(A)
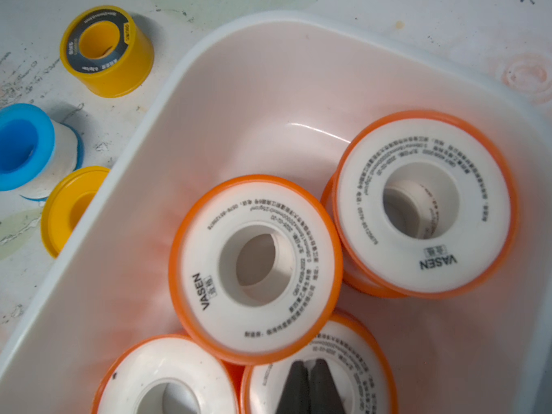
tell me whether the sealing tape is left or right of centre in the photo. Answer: right
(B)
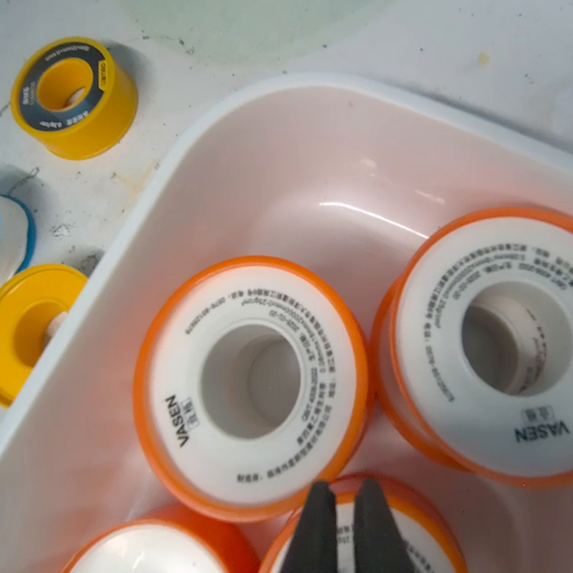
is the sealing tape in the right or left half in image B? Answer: left
